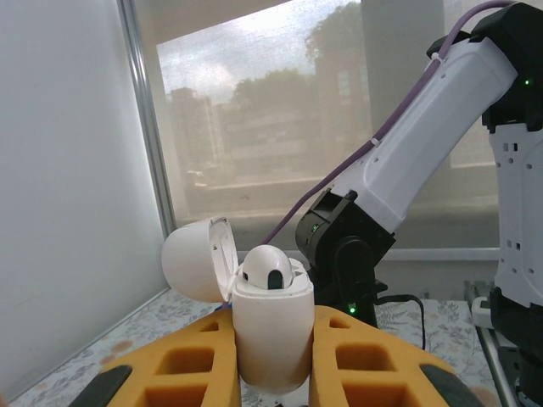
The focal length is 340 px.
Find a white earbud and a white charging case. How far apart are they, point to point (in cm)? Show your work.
White earbud: pixel (266, 270), depth ≈ 8.0 cm
White charging case: pixel (274, 320), depth ≈ 7.4 cm
Gap across the image ≈ 1.0 cm
Depth gap = 8.0 - 7.4 = 0.6 cm
Distance = √(gap across the image² + depth gap²) = √(1.0² + 0.6²) = 1.2 cm
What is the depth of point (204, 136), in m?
0.893
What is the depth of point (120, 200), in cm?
83.0
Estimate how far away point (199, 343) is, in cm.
7.3
